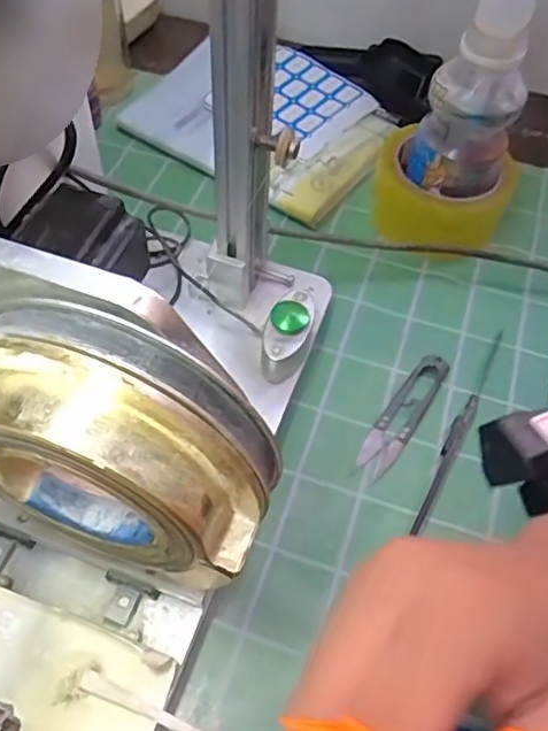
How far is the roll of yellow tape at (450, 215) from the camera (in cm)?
50.8
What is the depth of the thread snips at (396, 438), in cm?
42.0
